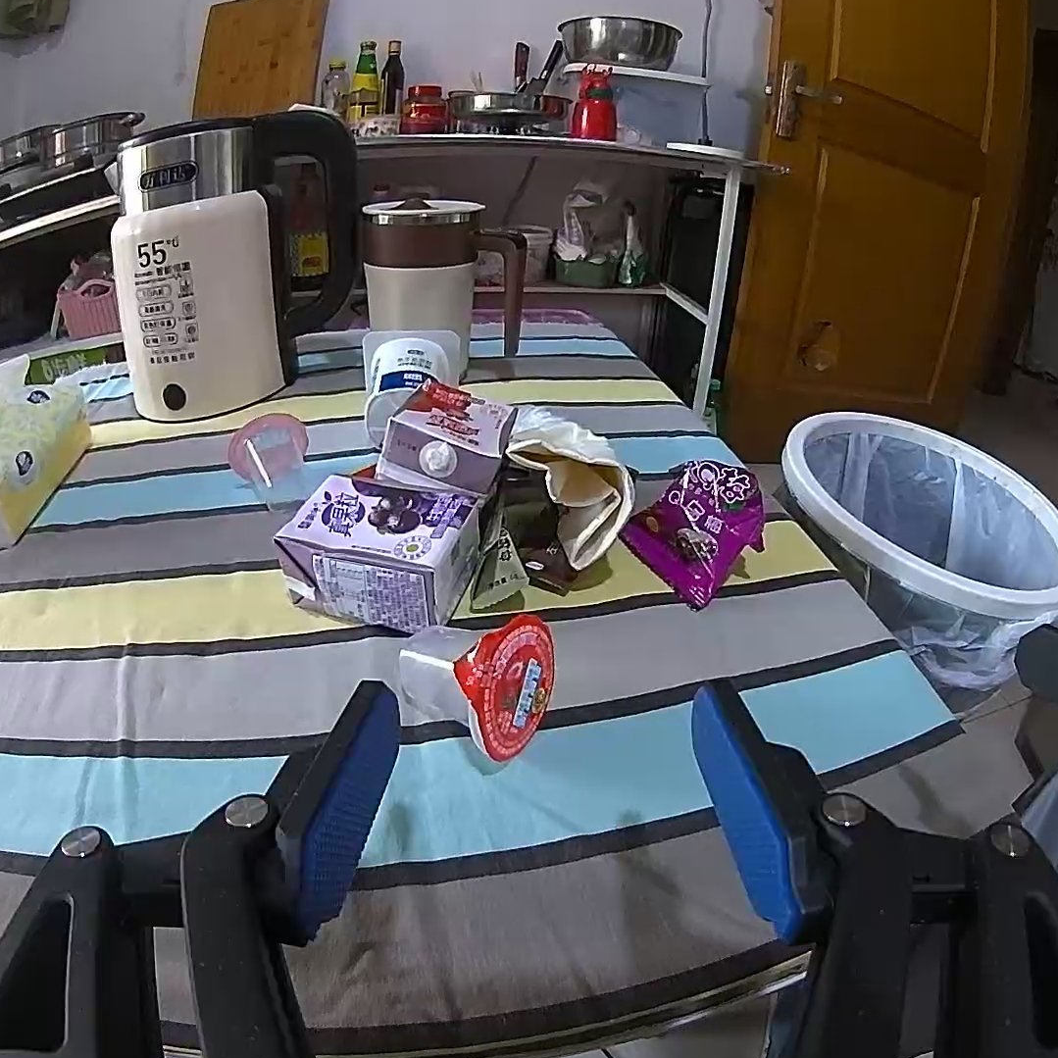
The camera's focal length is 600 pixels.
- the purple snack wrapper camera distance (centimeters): 26.4
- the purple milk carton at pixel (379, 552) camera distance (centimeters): 21.7
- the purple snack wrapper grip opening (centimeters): 4.4
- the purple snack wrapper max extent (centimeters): 6.3
